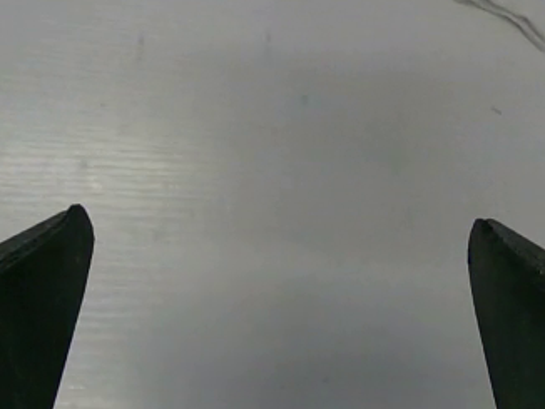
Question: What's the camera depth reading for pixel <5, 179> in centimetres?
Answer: About 31.4 centimeters.

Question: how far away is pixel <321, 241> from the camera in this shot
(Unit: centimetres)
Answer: About 32.8 centimeters.

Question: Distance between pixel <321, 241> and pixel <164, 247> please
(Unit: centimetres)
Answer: About 7.7 centimeters.

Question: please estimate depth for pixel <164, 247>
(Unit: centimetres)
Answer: About 32.0 centimeters.

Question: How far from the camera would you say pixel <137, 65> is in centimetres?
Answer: About 32.3 centimeters.

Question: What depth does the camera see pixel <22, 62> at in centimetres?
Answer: About 31.8 centimeters.

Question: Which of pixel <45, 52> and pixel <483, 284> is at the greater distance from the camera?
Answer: Pixel <45, 52>.

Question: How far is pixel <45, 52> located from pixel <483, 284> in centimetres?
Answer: About 25.6 centimeters.

